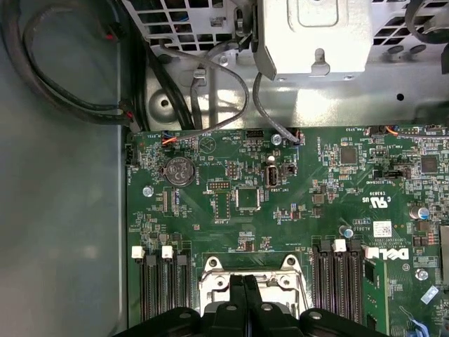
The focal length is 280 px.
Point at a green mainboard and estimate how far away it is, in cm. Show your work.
Position in the image: (243, 221)
Edge pixels: (128, 231), (438, 231)
Size in the image = 438 - 128 = 310 px
Actual size ≈ 22.4 cm
Depth = focal length * actual size / size in the image = 280 * 22.4 / 310 = 20.2 cm
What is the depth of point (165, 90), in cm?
21.6
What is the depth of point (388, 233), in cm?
19.8
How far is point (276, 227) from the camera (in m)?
0.200
